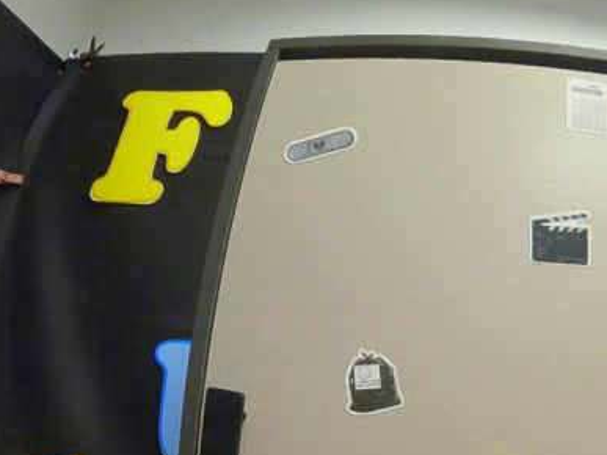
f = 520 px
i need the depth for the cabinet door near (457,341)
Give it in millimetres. About 325 millimetres.
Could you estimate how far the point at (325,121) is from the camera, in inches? That's 16.9 inches.
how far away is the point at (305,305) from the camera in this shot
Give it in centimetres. That's 37.4 centimetres.
